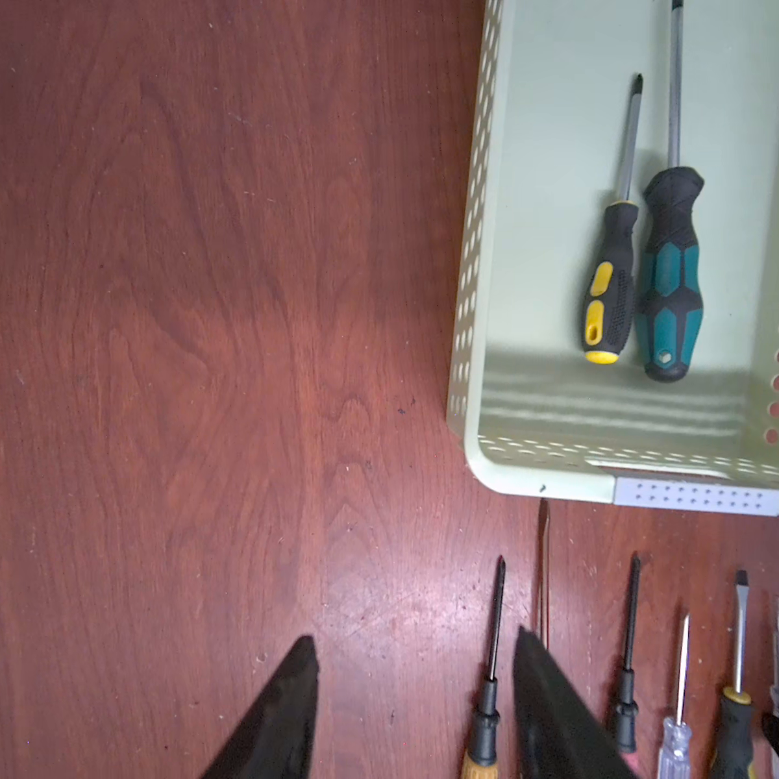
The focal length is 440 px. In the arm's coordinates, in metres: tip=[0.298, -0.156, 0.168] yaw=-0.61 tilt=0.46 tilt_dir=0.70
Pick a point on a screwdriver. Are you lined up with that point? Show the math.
Screwdriver: at (669, 296)
Spot straight below the gripper: (379, 488)
Error right in the picture: about 0.158 m
Error up in the picture: about 0.101 m
Picture right, in the arm's axes = (cos(yaw), sin(yaw)) = (cos(-0.61), sin(-0.61)) = (0.820, -0.573)
Picture up, in the arm's axes = (-sin(yaw), cos(yaw)) = (0.573, 0.820)
Move = error right * picture right + error up * picture up = 0.158 * (0.820, -0.573) + 0.101 * (0.573, 0.820) = (0.187, -0.008) m
New position = tip + move = (0.298, -0.156) + (0.187, -0.008) = (0.485, -0.164) m
Length of the move = sqrt(0.187^2 + (-0.008)^2) = 0.187 m
Lined up (within 0.02 m)? 0.187 >= 0.02, so no
